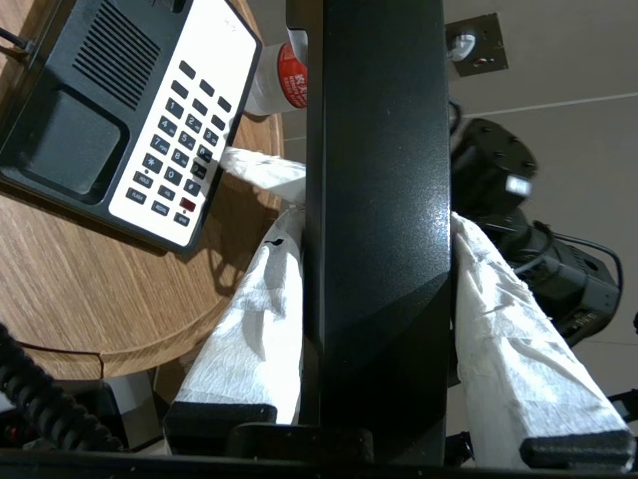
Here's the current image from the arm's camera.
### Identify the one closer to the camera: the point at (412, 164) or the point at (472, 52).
point at (412, 164)

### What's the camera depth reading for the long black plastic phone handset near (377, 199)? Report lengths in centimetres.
9.7

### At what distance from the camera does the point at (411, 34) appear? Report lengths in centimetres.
9.9

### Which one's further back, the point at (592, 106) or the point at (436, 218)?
point at (592, 106)

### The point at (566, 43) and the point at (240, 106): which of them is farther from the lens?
point at (566, 43)

